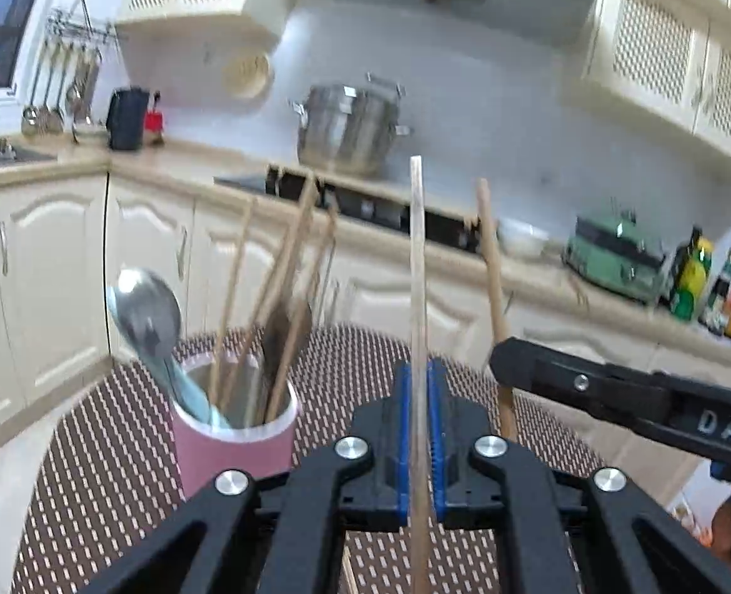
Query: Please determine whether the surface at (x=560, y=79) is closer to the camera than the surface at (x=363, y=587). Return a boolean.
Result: False
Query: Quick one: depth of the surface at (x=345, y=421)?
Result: 38.4 cm
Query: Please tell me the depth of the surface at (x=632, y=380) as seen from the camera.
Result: 8.1 cm
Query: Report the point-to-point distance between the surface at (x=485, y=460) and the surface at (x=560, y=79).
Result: 141.4 cm
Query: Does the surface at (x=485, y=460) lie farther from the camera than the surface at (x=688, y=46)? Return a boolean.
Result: False
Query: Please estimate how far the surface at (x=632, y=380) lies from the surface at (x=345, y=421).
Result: 33.3 cm
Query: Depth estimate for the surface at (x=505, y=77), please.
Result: 111.5 cm
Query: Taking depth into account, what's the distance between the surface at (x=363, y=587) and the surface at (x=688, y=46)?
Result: 139.7 cm
